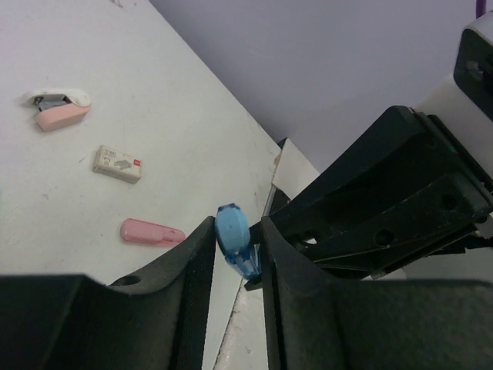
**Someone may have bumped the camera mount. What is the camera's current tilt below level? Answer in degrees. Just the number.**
35

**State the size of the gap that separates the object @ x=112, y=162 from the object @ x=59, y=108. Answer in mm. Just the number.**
38

